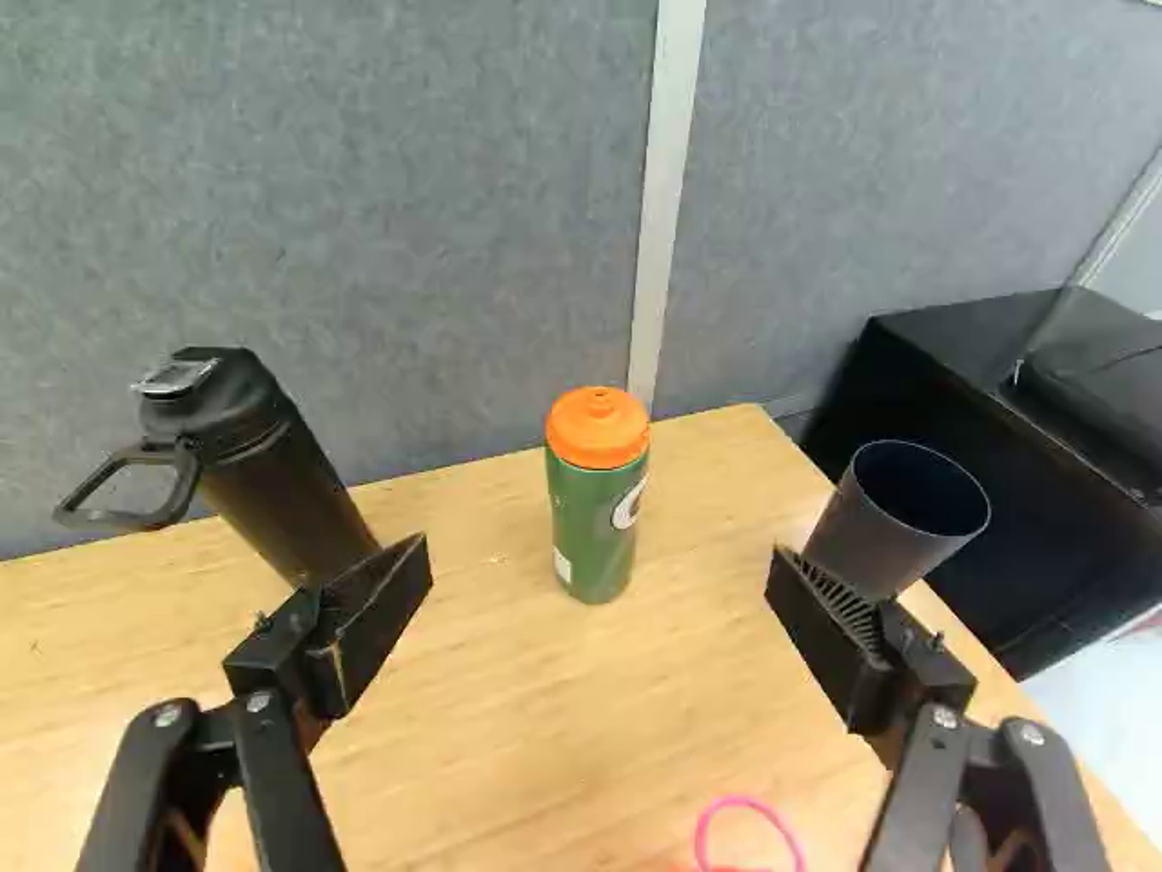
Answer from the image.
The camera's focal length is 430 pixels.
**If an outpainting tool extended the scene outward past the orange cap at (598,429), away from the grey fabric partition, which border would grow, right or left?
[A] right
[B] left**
A

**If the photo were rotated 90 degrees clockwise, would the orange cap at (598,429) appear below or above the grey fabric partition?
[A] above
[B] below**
B

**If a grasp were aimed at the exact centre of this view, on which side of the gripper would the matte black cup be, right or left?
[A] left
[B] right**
B

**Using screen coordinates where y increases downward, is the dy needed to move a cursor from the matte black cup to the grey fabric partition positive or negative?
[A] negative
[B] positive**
A

